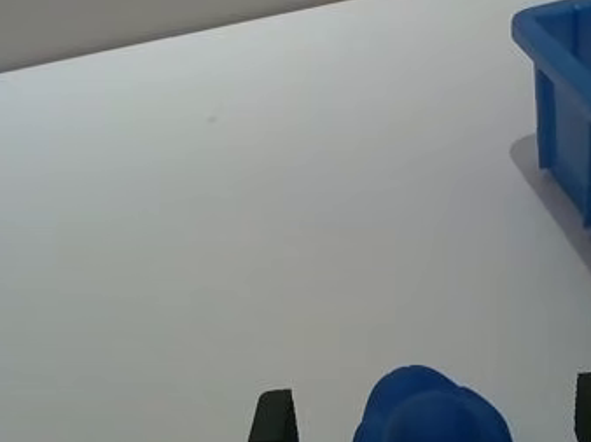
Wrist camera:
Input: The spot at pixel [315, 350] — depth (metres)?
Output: 0.252 m
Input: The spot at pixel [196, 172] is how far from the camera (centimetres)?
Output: 34.3 cm
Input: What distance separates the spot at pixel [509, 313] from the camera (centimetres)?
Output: 24.9 cm
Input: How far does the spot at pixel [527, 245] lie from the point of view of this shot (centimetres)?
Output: 27.2 cm
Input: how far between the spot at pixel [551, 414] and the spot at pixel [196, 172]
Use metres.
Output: 0.200 m
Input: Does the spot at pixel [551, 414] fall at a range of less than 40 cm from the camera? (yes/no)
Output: yes
